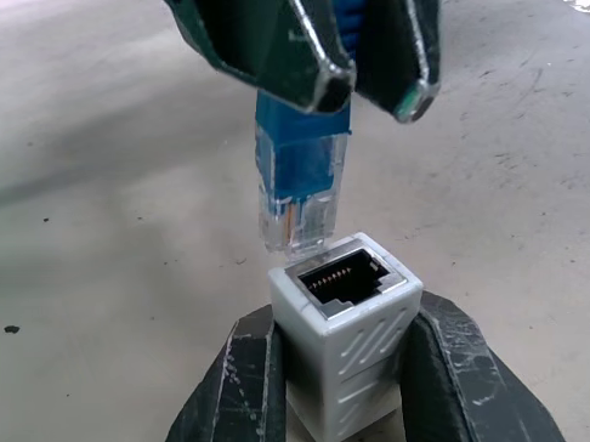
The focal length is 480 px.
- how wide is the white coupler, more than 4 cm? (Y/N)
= N.
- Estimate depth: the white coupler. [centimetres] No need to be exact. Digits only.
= 7
